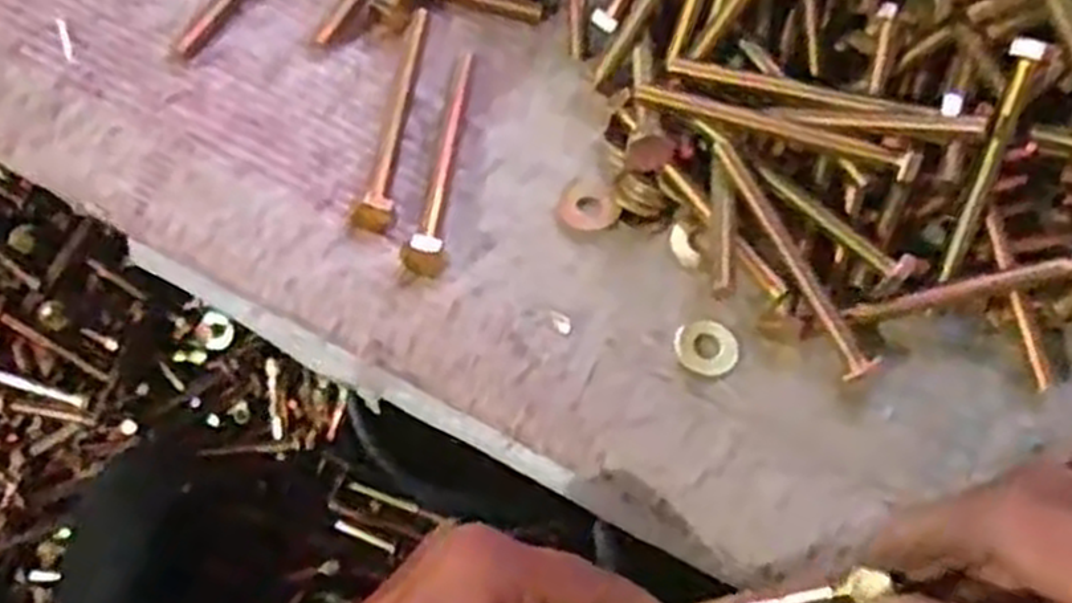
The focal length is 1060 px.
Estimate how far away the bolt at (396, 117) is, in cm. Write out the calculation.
Opposite edges: (428, 10), (361, 230)
Physical size ≈ 9.0 cm
Apparent size = √((428 - 361)² + (230 - 10)²) = 230 px
Distance = focal length · physical size / apparent size = 1060 · 9.0 / 230 = 41.5 cm
